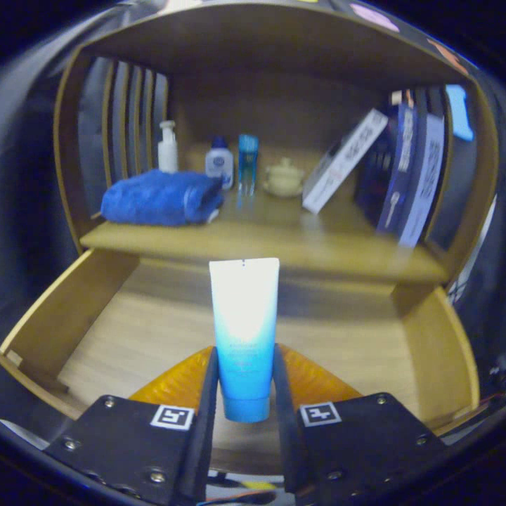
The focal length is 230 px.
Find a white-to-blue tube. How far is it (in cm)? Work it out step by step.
Location: (244, 330)
Edges: (215, 340), (275, 340)
Apparent size = 275 − 215 = 60 px
True size ≈ 3.4 cm
Distance from the camera = focal length × true size / apparent size = 230 × 3.4 / 60 = 13.0 cm
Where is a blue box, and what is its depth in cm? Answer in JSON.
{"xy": [248, 163], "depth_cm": 40.4}
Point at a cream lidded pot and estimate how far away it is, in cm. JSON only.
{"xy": [284, 177], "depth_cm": 39.6}
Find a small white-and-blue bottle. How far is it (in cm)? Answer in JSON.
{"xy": [219, 161], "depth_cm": 42.0}
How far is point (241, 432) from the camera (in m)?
0.172
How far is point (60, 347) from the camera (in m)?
0.198
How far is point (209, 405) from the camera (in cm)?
7.8
